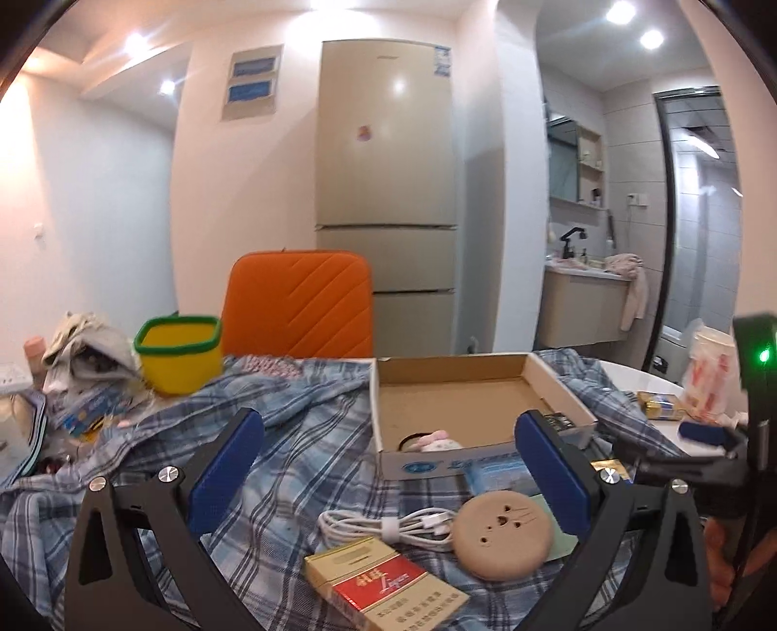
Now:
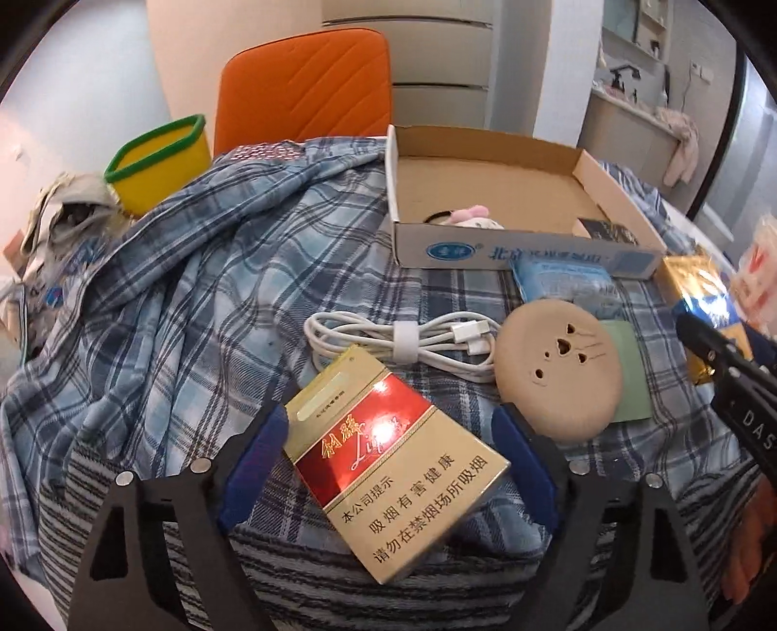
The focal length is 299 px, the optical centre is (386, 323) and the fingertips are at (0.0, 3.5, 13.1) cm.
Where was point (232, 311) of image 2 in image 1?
[259, 502]
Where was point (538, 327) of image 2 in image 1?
[483, 511]
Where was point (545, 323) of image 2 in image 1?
[488, 507]
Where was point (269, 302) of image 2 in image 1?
[288, 500]
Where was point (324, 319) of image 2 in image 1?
[331, 514]
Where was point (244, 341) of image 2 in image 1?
[270, 524]
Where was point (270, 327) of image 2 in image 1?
[289, 518]
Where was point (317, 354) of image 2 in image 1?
[327, 537]
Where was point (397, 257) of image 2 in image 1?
[381, 472]
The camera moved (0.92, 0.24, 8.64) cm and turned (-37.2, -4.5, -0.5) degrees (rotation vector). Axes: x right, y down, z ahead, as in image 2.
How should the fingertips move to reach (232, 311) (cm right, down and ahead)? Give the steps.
In image 1: (259, 502)
Lens distortion: too large to triangulate
Estimated depth ≈ 17.0 cm
Right of the camera ≈ -9.7 cm
Down from the camera ≈ -0.8 cm
Offset = (right, down, depth) − fingertips = (-9.7, -0.8, 17.0) − (0.0, 3.5, 13.1) = (-9.7, -4.3, 3.9) cm
Would the fingertips close on that exact spot? no
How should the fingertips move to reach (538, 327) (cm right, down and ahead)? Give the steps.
In image 1: (483, 511)
Lens distortion: large, but it has little effect on this depth
Without the rotation = (483, 511) rotated by (37.2, 4.5, 0.5) degrees = (492, 299)
Parallax in x = 492 − 538 = -46 px
Pixels from centre = 492 − 386 = 106 px
Depth = (focal length × move right − pixels from centre × move ahead) / parallax = (299 × 0.92 − 106 × 8.64) / (-46) = (275.08 − 915.84) / (-46) = -640.76 / (-46) = 13.9 cm
Right of the camera ≈ 7.8 cm
Down from the camera ≈ 0.2 cm
Offset = (right, down, depth) − fingertips = (7.8, 0.2, 13.9) − (0.0, 3.5, 13.1) = (7.8, -3.3, 0.8) cm
Would the fingertips close on that exact spot? no
